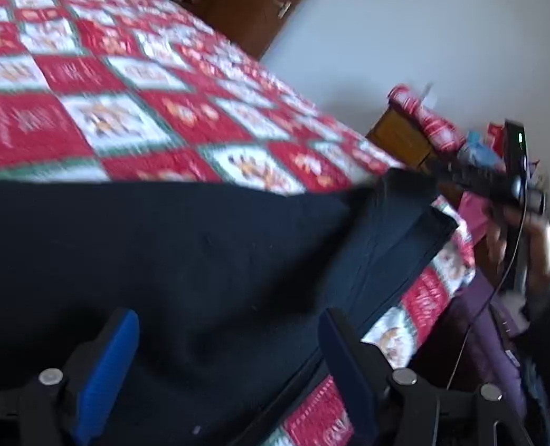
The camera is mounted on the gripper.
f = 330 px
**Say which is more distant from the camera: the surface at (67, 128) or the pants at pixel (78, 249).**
The surface at (67, 128) is deeper.

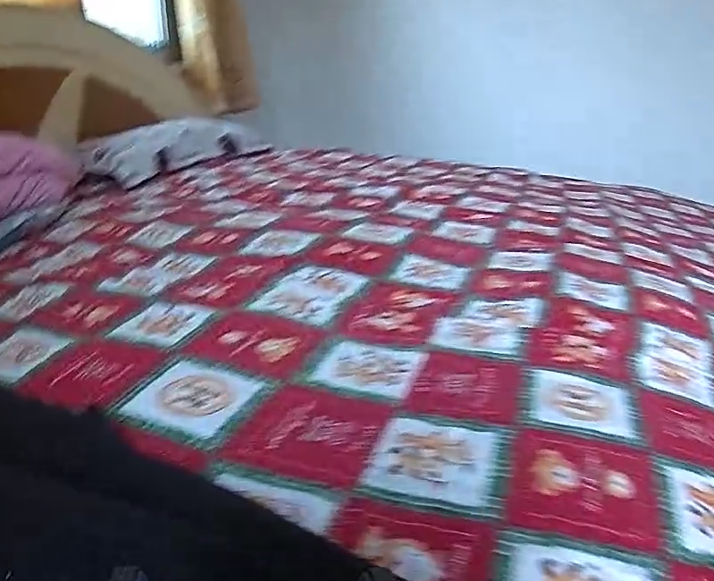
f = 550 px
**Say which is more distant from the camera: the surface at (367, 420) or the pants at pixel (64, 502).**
The surface at (367, 420) is deeper.

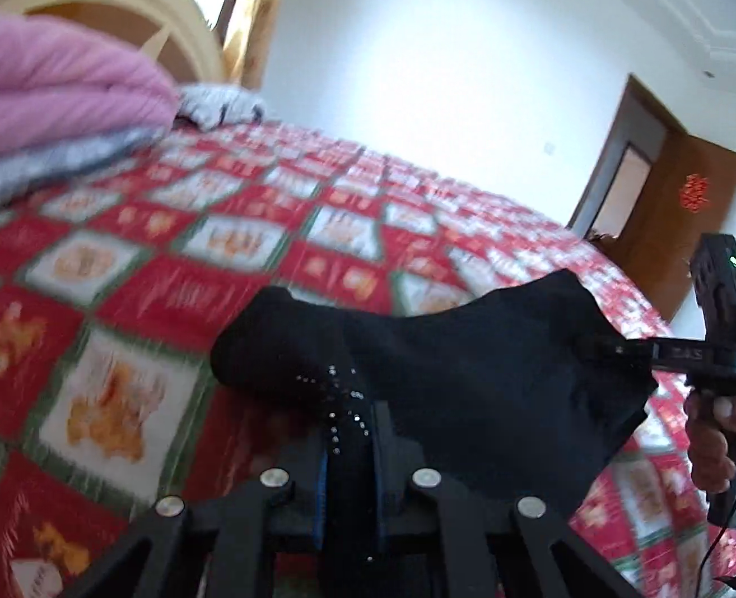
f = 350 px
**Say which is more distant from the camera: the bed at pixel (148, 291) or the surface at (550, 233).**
The surface at (550, 233) is deeper.

